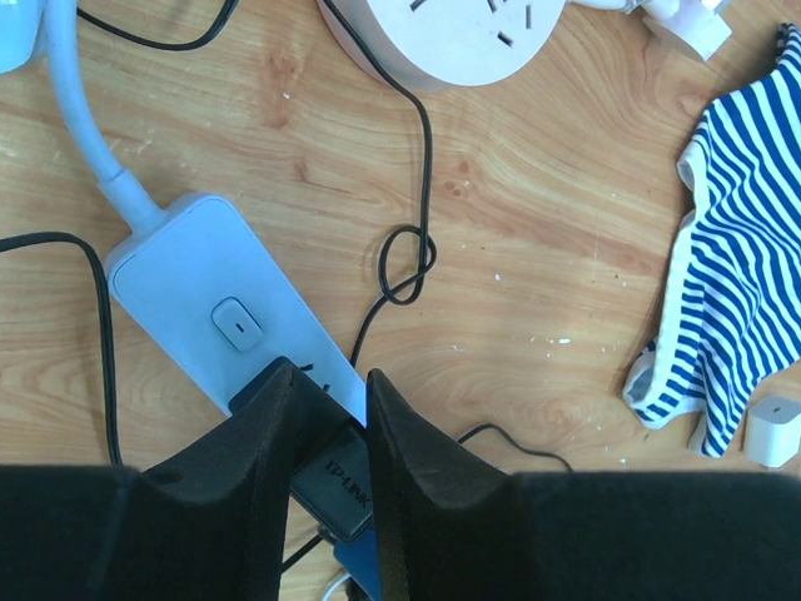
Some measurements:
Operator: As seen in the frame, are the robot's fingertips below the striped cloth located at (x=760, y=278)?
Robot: yes
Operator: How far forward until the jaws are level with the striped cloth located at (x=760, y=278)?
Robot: approx. 0.172 m
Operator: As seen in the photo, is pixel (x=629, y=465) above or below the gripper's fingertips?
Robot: below
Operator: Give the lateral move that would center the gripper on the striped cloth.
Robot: right by 0.288 m
